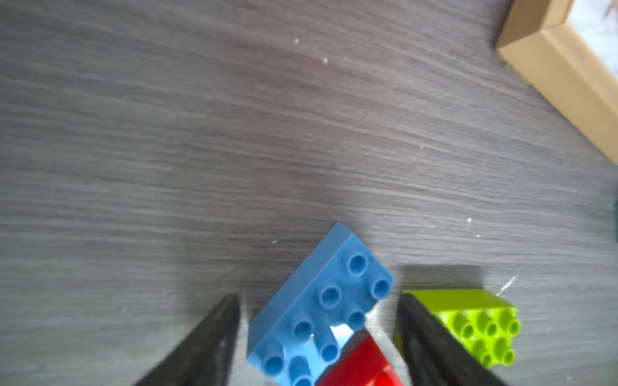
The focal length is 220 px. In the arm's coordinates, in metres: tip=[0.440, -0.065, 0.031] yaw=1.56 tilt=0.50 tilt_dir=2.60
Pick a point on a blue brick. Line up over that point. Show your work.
Blue brick: at (312, 317)
Where the gripper would land: (314, 307)
Offset right in the image ≈ -0.003 m
Offset up in the image ≈ 0.001 m
Image right, in the arm's axes = (cos(yaw), sin(yaw)) = (cos(1.56), sin(1.56)) = (0.011, 1.000)
Image up, in the arm's axes = (-sin(yaw), cos(yaw)) = (-1.000, 0.011)
Move = offset right * image right + offset up * image up = -0.003 * (0.011, 1.000) + 0.001 * (-1.000, 0.011) = (-0.001, -0.003) m
Target = tip + move = (0.440, -0.065) + (-0.001, -0.003) = (0.439, -0.068) m
Length of the move = sqrt((-0.001)^2 + (-0.003)^2) = 0.003 m
Lined up to begin with (within 0.02 m)? 0.003 < 0.02, so yes
